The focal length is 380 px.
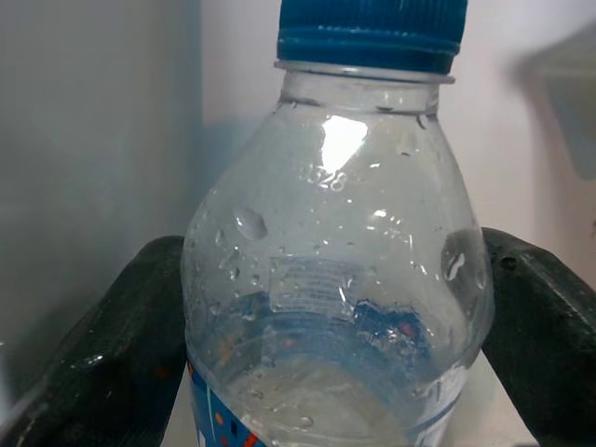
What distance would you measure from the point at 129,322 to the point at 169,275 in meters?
0.01

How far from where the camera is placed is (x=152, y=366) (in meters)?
0.07

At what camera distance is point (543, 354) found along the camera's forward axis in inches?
2.60

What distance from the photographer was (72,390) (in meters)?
0.05

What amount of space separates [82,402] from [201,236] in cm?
3.3

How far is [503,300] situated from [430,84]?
45mm

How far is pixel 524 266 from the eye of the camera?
0.232ft

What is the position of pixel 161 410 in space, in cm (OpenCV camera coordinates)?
(-2.6, 3.7, 7.2)

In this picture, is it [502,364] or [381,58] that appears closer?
[381,58]

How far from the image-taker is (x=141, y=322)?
61 mm

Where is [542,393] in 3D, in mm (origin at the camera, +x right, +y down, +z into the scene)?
(44, 32, 68)

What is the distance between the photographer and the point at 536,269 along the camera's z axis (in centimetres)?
6.9

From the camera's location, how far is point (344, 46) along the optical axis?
0.184ft

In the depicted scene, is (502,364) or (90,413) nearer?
(90,413)

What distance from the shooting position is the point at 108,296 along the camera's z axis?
0.06 m

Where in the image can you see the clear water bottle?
(334, 279)

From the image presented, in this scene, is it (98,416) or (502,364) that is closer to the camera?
(98,416)
